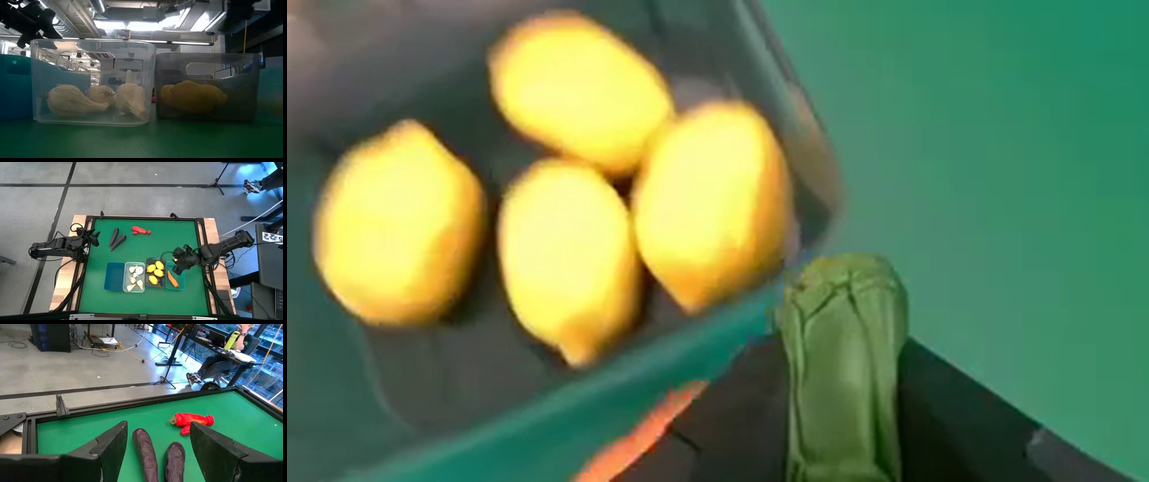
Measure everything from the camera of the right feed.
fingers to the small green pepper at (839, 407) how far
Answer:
19 mm
